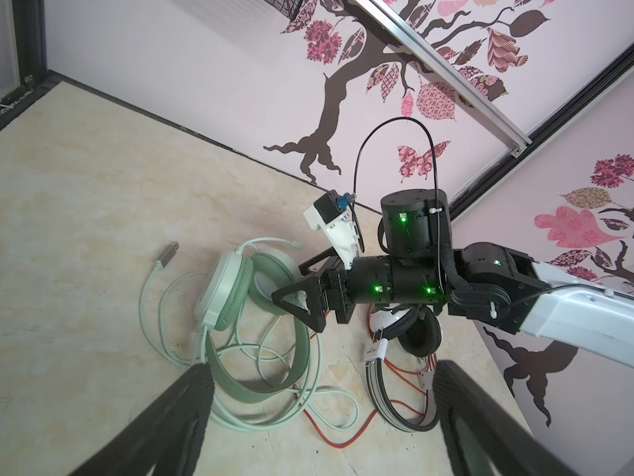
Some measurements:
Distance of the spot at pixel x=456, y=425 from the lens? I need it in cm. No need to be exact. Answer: It's about 9 centimetres away.
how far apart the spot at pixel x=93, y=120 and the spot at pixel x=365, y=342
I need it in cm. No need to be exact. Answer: It's about 65 centimetres.
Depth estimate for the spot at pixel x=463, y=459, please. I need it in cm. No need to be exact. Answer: Looks like 8 centimetres.
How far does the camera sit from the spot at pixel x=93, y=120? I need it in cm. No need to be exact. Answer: Estimated at 50 centimetres.
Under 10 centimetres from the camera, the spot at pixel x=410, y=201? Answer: no
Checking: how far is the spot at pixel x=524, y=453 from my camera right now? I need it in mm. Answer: About 59 millimetres from the camera.
